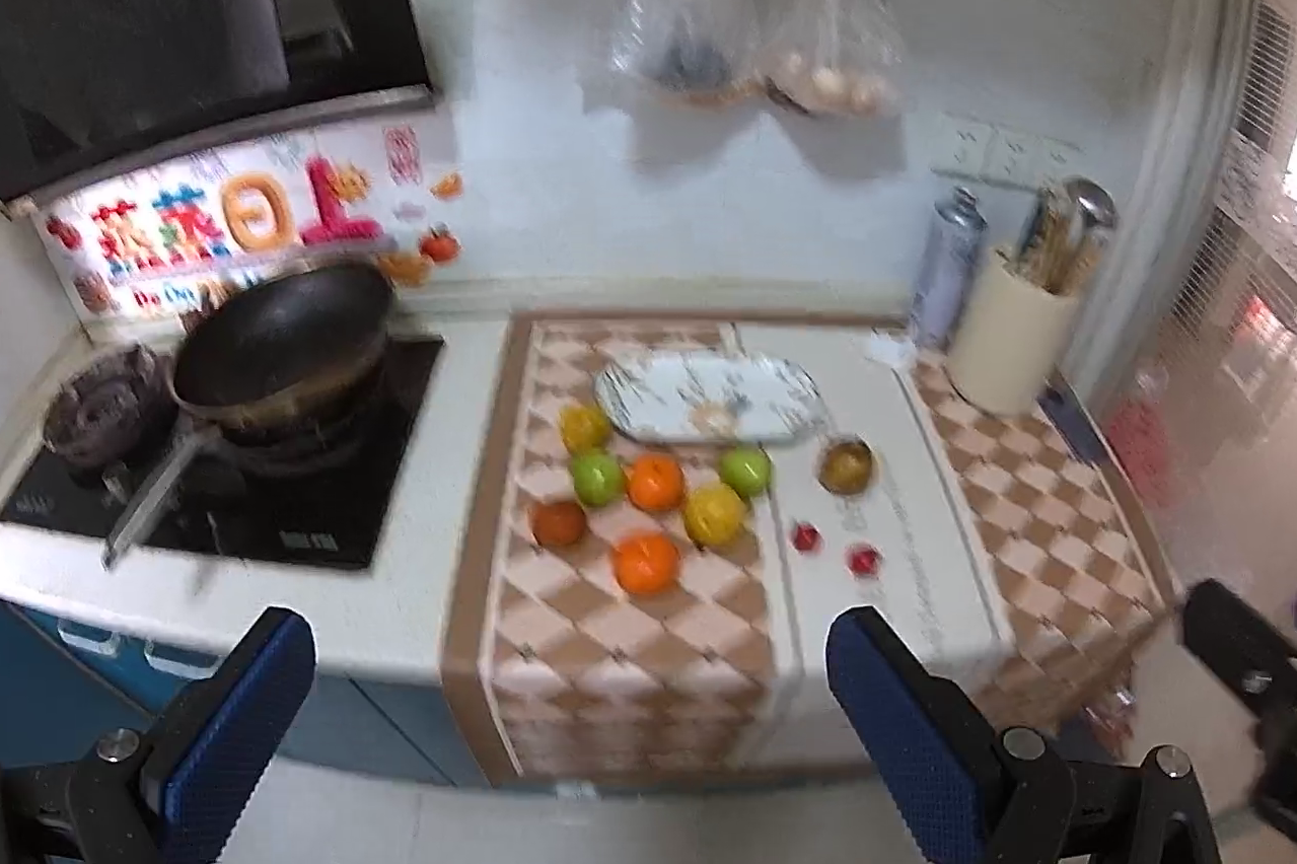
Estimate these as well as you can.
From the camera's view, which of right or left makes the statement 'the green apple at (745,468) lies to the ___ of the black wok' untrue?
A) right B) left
B
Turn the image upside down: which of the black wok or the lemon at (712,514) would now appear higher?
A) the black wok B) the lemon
B
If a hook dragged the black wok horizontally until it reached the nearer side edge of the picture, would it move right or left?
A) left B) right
A
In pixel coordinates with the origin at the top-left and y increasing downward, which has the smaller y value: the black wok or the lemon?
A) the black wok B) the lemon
A
